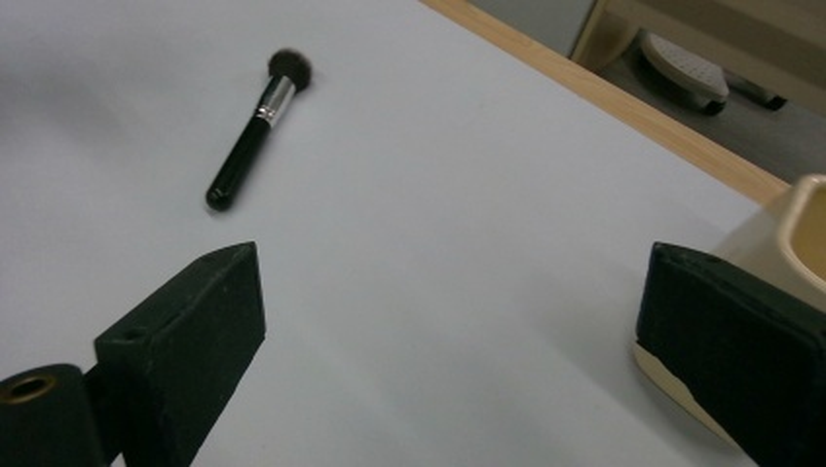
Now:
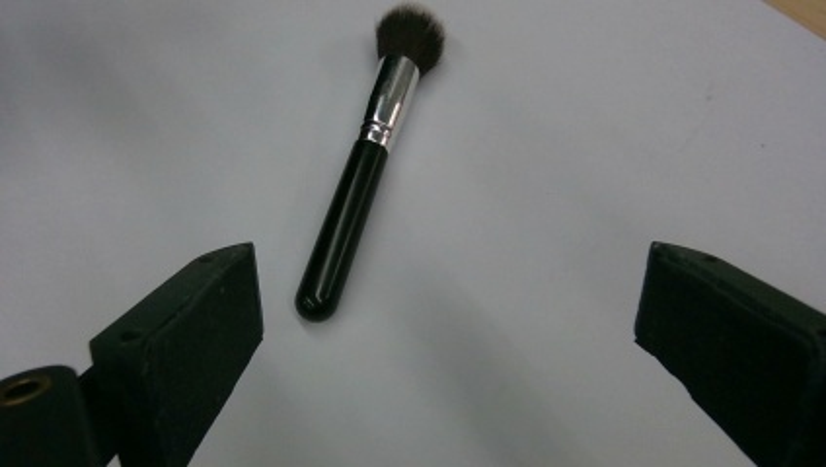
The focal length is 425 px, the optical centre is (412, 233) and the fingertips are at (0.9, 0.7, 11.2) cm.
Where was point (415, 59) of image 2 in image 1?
[292, 78]
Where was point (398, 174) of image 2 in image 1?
[280, 141]
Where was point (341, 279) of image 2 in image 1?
[237, 184]
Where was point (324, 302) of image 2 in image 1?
[225, 195]
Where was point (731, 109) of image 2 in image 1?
[495, 113]
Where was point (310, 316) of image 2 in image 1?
[215, 203]
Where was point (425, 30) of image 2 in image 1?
[297, 62]
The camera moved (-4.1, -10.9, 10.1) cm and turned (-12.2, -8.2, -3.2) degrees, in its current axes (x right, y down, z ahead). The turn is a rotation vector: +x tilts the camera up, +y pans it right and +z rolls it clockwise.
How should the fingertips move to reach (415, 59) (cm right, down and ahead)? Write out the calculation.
Match in image 1: (292, 78)
Lens distortion: small
Corrected for the turn = (292, 78) rotated by (12.2, 8.2, 3.2) degrees = (358, -34)
Disparity in y = -34 - 59 = -93 px
Pixels from centre = -34 - 233 = -267 px
Depth = (focal length × move down - pixels from centre × move ahead) / disparity = (425 × (-10.9) - (-267) × 10.1) / (-93) = (-4632.5 - (-2696.7)) / (-93) = -1935.8 / (-93) = 20.8 cm
Right of the camera = (x - centre x) × depth / focal length = (415 - 412) × 20.8 / 425 = 0.1 cm
Down from the camera = (y - centre y) × depth / focal length = (59 - 233) × 20.8 / 425 = -8.5 cm
From the fingertips = (right, down, depth) - fingertips = (0.1, -8.5, 20.8) - (0.9, 0.7, 11.2) = (-0.8, -9.2, 9.6) cm
Between the fingers? no
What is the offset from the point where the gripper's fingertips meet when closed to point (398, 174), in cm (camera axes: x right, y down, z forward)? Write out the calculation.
Match in image 1: (280, 141)
Lens distortion: small
Corrected for the turn = (280, 141) rotated by (12.2, 8.2, 3.2) degrees = (345, 39)
Disparity in y = 39 - 174 = -135 px
Pixels from centre = 39 - 233 = -194 px
Depth = (focal length × move down - pixels from centre × move ahead) / disparity = (425 × (-10.9) - (-194) × 10.1) / (-135) = (-4632.5 - (-1959.4)) / (-135) = -2673.1 / (-135) = 19.8 cm
Right of the camera = (x - centre x) × depth / focal length = (398 - 412) × 19.8 / 425 = -0.7 cm
Down from the camera = (y - centre y) × depth / focal length = (174 - 233) × 19.8 / 425 = -2.7 cm
From the fingertips = (right, down, depth) - fingertips = (-0.7, -2.7, 19.8) - (0.9, 0.7, 11.2) = (-1.6, -3.4, 8.6) cm
Between the fingers? no
